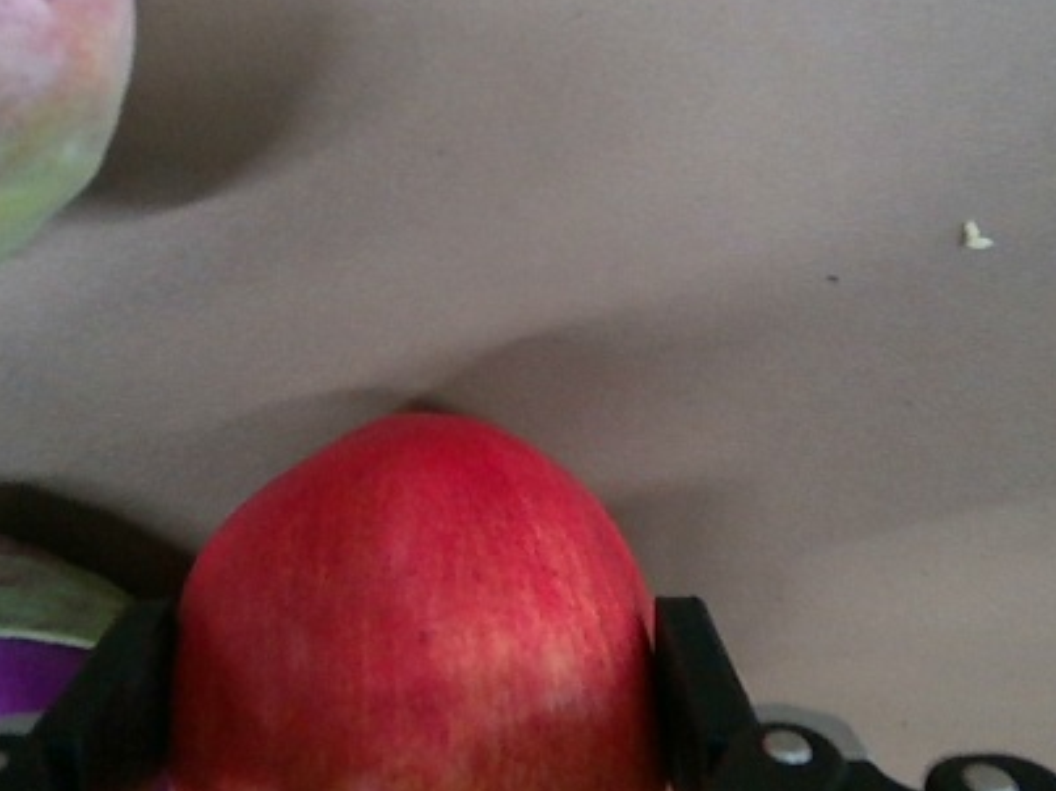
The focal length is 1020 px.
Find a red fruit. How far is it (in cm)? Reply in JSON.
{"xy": [415, 669], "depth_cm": 12.7}
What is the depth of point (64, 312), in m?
0.174
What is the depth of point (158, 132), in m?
0.162
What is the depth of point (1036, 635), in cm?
18.9
